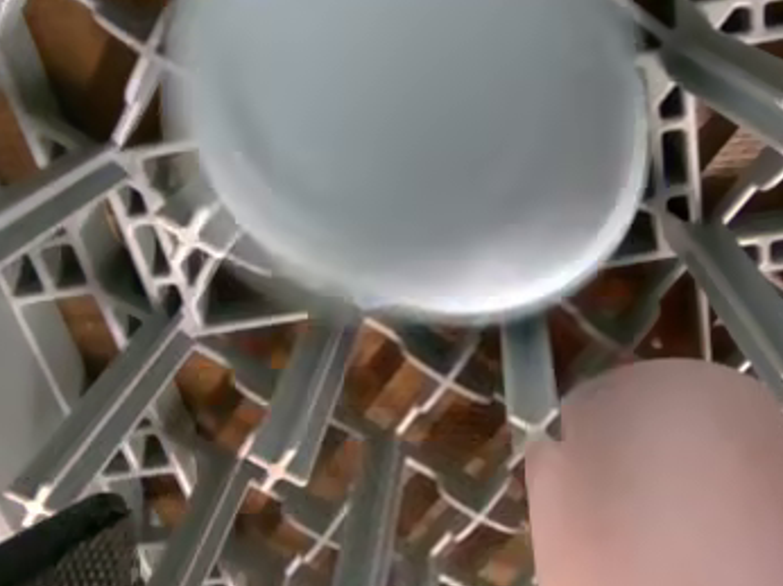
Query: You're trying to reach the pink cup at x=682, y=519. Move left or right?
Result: Right.
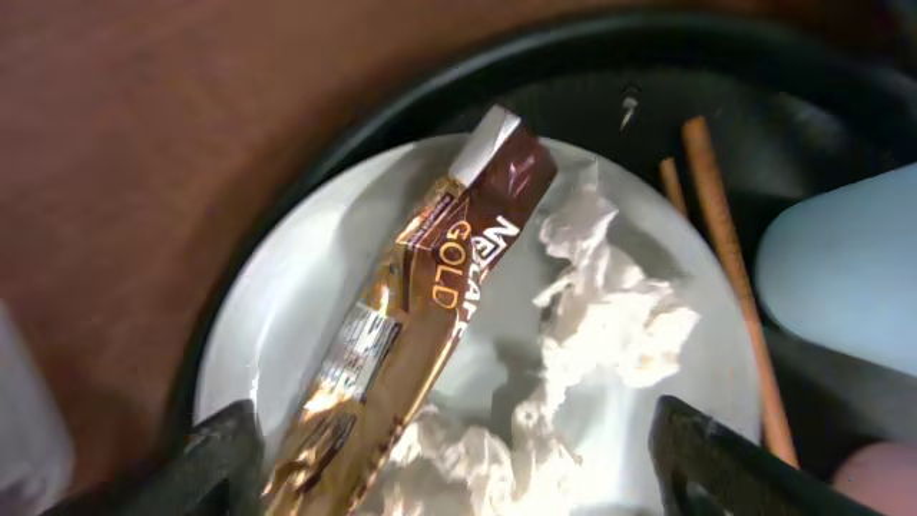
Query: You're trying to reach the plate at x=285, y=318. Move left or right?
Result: Left.
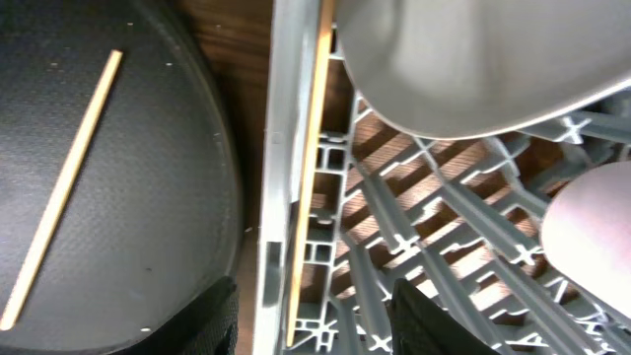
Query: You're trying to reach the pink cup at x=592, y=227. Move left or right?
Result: Right.
